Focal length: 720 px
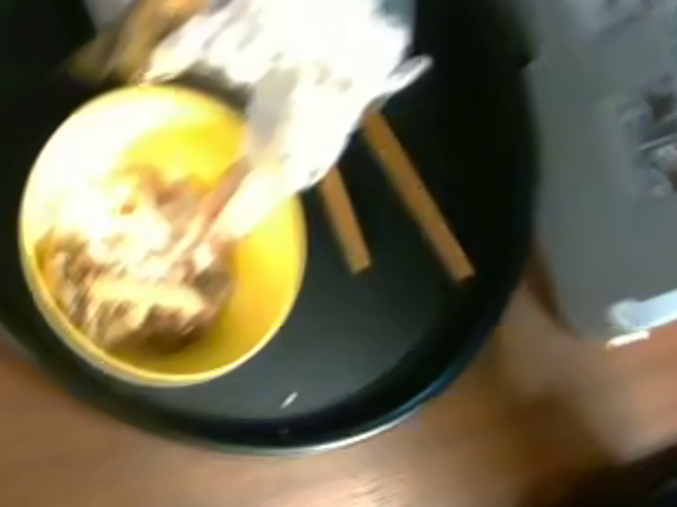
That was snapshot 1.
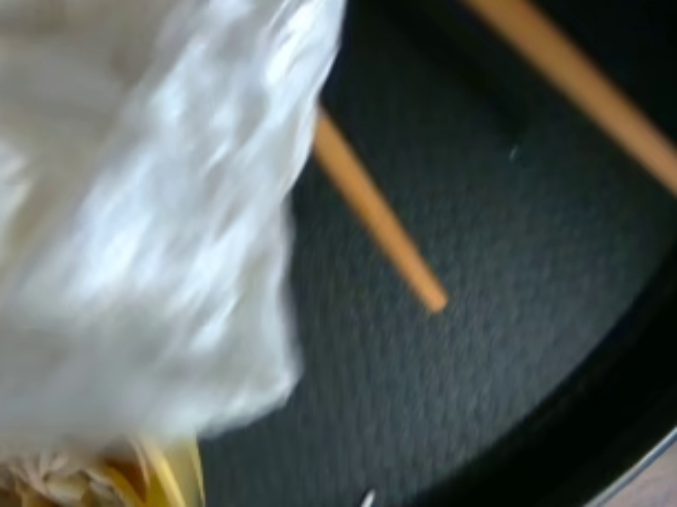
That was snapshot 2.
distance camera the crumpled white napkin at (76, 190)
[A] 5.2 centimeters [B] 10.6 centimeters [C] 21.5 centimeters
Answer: B
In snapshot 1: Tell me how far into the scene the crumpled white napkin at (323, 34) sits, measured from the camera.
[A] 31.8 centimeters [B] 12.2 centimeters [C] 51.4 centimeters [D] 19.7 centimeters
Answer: A
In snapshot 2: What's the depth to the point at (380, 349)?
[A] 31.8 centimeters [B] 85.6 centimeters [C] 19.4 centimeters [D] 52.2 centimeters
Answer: C
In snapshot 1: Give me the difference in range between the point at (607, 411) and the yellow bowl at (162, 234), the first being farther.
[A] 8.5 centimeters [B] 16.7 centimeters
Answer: B
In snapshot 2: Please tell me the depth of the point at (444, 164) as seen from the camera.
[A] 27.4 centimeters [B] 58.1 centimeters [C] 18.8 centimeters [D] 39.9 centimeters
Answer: C
